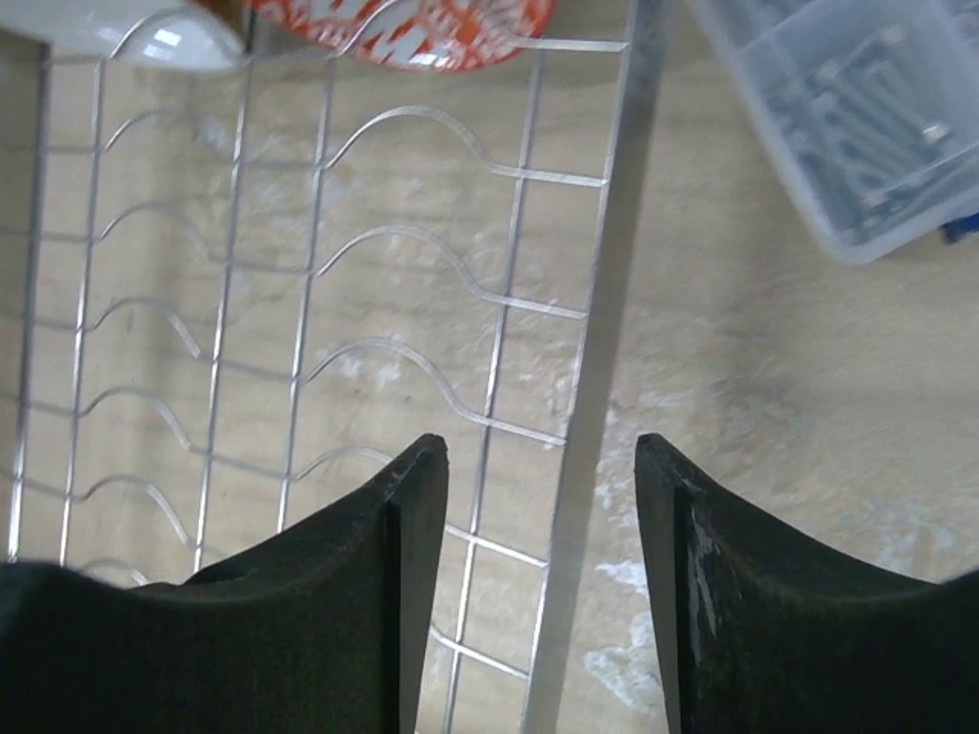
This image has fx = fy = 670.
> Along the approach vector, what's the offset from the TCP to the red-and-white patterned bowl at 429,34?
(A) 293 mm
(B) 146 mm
(B)
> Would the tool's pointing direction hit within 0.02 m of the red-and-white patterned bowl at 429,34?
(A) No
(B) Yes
(A)
